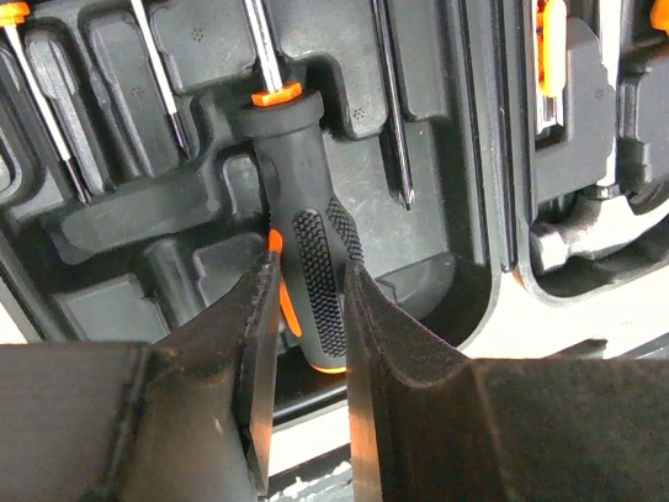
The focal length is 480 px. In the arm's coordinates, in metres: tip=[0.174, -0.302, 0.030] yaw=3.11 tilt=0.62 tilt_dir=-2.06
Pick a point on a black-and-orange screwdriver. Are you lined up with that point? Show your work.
Black-and-orange screwdriver: pixel (313, 231)
Where the gripper would land if it went straight down: (306, 261)
Gap right in the image: about 0.000 m
Gap up in the image: about 0.014 m
Image right, in the arm's axes = (cos(yaw), sin(yaw)) = (cos(3.11), sin(3.11)) = (-1.000, 0.032)
Image up, in the arm's axes = (-sin(yaw), cos(yaw)) = (-0.032, -1.000)
Move = gap right * image right + gap up * image up = 0.000 * (-1.000, 0.032) + 0.014 * (-0.032, -1.000) = (0.000, -0.014) m
Target = tip + move = (0.174, -0.302) + (0.000, -0.014) = (0.174, -0.316) m
Distance to move = sqrt(0.000^2 + (-0.014)^2) = 0.014 m
Lined up (within 0.02 m)? 0.014 < 0.02, so yes
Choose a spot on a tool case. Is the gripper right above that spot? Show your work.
Tool case: pixel (125, 267)
Where the gripper would land if it went straight down: (306, 261)
Gap right in the image: about -0.055 m
Gap up in the image: about 0.001 m
Image right, in the arm's axes = (cos(yaw), sin(yaw)) = (cos(3.11), sin(3.11)) = (-1.000, 0.032)
Image up, in the arm's axes = (-sin(yaw), cos(yaw)) = (-0.032, -1.000)
Move = gap right * image right + gap up * image up = -0.055 * (-1.000, 0.032) + 0.001 * (-0.032, -1.000) = (0.055, -0.003) m
Target = tip + move = (0.174, -0.302) + (0.055, -0.003) = (0.229, -0.305) m
Distance to move = sqrt(0.055^2 + (-0.003)^2) = 0.055 m
Lined up (within 0.02 m)? 0.055 >= 0.02, so no
